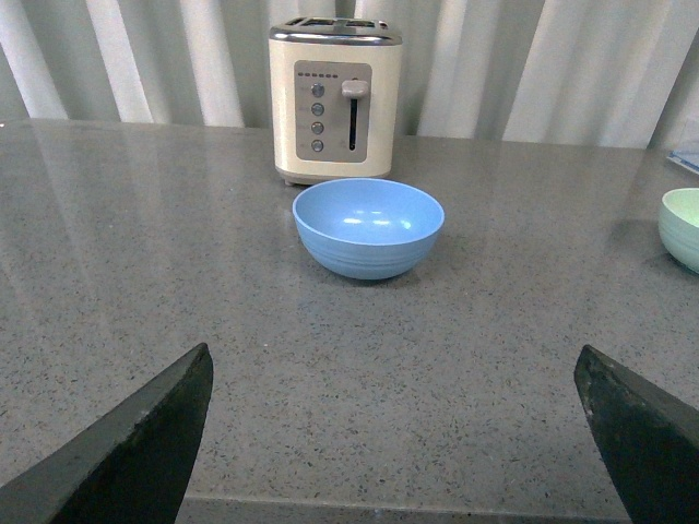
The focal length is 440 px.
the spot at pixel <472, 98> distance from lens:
30.3 inches.
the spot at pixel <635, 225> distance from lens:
20.3 inches.
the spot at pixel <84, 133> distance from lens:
29.8 inches.
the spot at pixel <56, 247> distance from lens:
16.7 inches.
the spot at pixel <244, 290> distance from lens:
14.7 inches.
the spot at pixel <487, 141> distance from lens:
31.9 inches.
